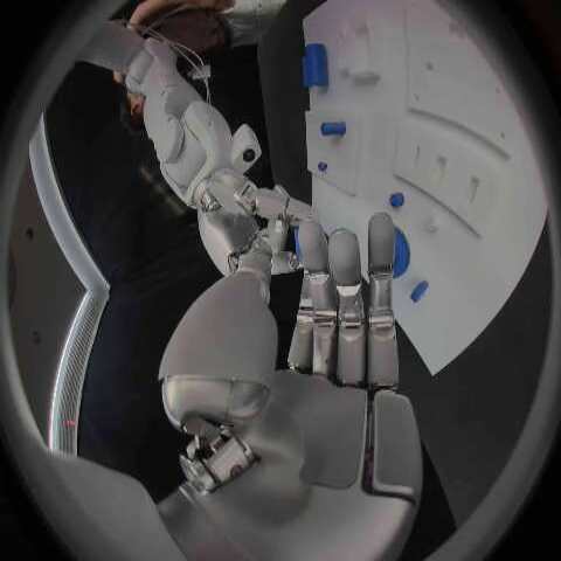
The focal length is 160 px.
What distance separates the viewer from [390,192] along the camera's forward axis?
164 millimetres

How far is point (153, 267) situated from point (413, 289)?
168.9 centimetres

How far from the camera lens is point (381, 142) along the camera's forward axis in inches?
5.72

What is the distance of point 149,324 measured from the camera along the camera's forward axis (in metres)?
0.82

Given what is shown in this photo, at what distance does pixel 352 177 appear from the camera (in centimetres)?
21.0

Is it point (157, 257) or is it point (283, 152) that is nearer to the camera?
point (283, 152)

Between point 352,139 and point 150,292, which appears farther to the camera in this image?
point 150,292

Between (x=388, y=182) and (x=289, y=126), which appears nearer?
(x=388, y=182)

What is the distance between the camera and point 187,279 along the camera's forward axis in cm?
104.0

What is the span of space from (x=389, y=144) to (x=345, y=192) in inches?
4.64

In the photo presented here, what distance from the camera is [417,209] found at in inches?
5.33

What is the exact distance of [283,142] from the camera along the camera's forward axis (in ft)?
1.41

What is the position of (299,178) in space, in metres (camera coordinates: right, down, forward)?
(0.048, -0.234, 0.414)

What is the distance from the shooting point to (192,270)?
1096 mm

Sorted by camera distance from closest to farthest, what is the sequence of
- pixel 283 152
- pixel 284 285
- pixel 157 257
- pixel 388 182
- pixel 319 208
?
pixel 388 182, pixel 319 208, pixel 283 152, pixel 284 285, pixel 157 257

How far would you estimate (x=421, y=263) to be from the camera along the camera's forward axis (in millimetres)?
152

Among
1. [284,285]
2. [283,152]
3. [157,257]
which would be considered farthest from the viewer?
[157,257]

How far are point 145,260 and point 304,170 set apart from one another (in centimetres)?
157.5

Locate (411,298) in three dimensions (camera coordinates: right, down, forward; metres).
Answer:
(0.154, 0.017, 0.152)

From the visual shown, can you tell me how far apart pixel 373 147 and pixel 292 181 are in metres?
0.34

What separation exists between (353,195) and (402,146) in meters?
0.12

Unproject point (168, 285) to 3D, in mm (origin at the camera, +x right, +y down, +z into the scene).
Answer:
(-857, 27, 1017)
